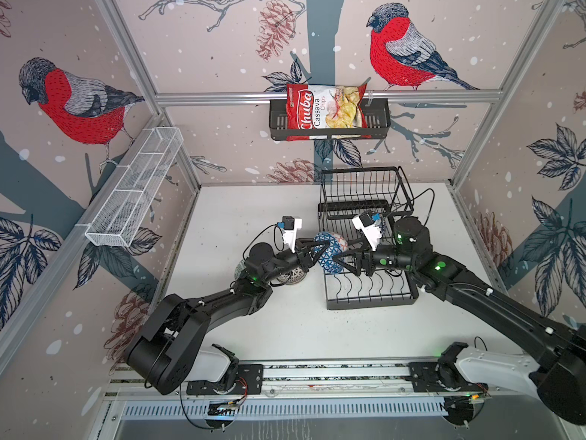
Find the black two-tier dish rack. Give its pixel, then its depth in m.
(346, 289), 0.915 m
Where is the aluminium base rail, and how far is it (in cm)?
(366, 371), 132.9 cm
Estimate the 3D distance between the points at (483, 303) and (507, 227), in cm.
60.5
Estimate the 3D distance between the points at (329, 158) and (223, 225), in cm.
52.7
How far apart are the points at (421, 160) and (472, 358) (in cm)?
81.0
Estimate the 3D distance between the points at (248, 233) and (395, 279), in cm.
57.1
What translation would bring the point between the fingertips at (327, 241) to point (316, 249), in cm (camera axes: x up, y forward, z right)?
-2.2, 0.6, -2.9
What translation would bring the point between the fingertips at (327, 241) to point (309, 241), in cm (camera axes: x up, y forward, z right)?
0.2, -0.5, -4.9
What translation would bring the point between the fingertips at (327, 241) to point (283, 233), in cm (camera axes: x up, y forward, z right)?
2.8, -5.3, -11.7
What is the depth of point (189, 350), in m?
0.435
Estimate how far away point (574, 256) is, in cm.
70.4
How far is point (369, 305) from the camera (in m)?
0.862
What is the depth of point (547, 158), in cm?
76.7
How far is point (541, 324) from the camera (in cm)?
44.0
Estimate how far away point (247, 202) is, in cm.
121.1
